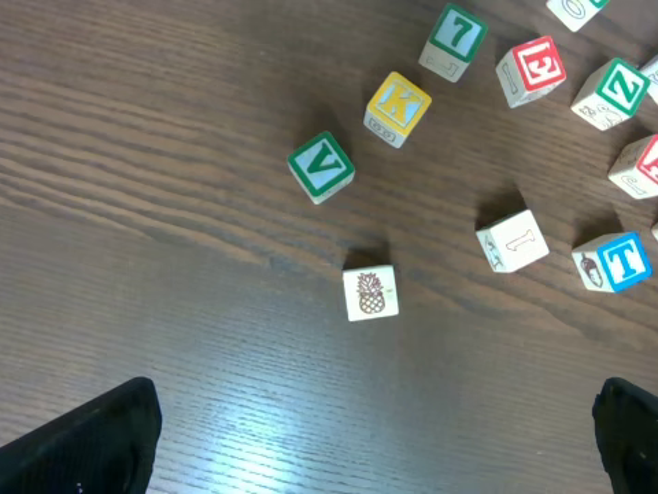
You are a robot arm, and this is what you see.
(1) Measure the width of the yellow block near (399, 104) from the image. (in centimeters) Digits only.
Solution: 3.0
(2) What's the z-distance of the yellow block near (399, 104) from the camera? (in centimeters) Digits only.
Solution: 26.9
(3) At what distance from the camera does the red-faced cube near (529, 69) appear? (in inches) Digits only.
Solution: 11.0
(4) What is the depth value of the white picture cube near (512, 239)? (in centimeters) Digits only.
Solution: 27.4
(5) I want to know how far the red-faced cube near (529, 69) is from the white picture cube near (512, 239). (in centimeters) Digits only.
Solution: 10.8
